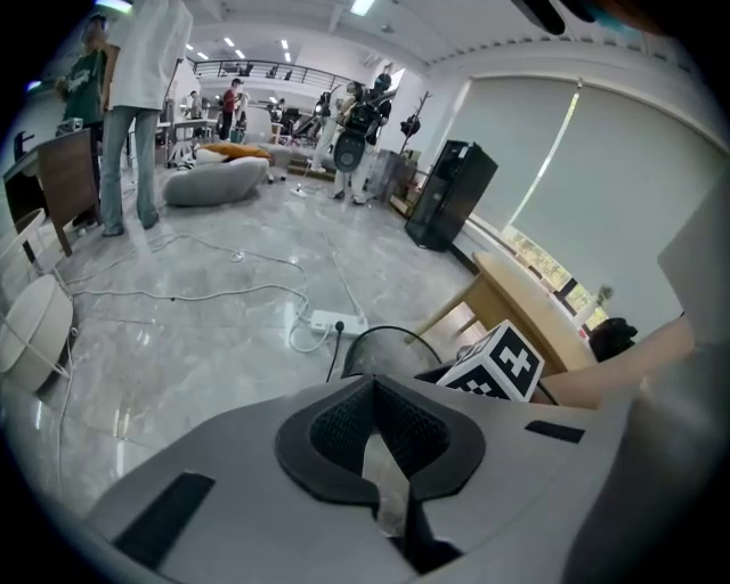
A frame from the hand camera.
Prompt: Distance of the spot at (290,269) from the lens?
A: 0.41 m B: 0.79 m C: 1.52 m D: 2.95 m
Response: B

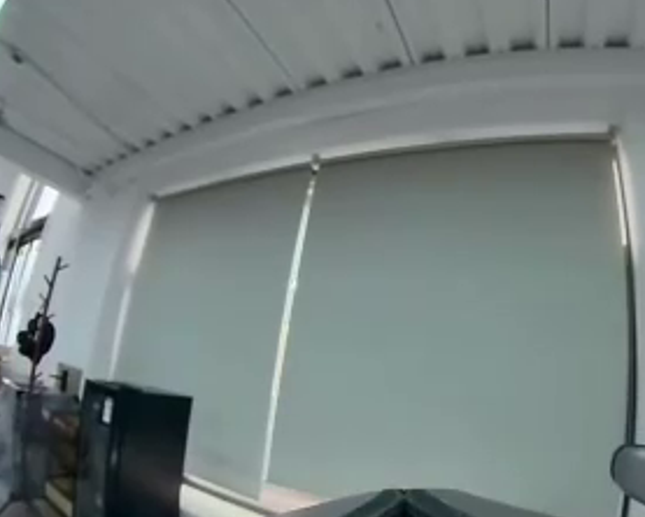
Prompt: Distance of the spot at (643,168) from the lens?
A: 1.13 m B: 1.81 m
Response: A

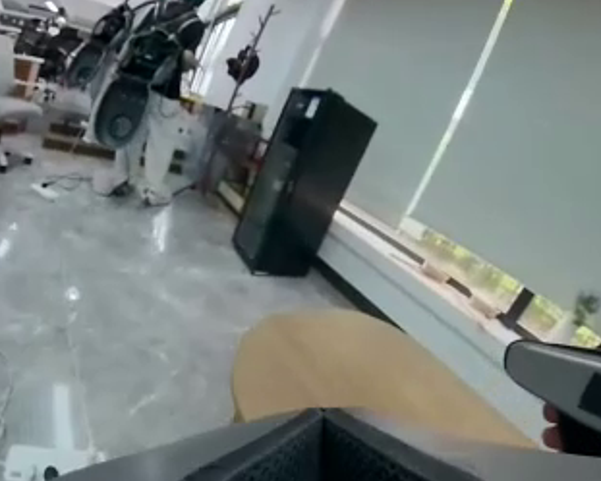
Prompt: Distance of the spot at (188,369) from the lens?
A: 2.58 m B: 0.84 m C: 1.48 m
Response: B

